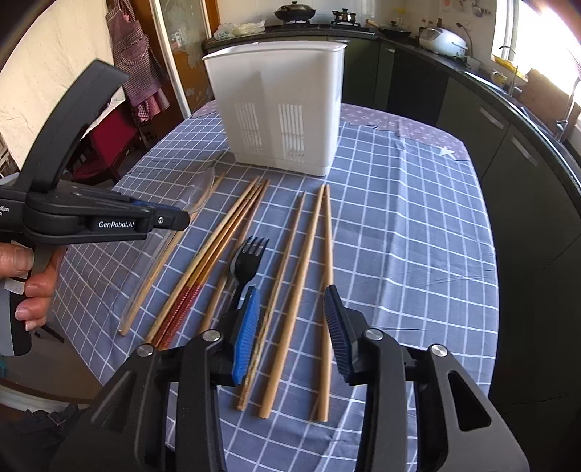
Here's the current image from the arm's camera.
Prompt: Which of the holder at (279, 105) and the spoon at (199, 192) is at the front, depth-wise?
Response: Pretty sure it's the holder.

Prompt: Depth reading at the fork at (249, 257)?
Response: It's about 205 millimeters away.

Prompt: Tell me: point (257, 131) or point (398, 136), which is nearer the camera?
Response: Going with point (257, 131).

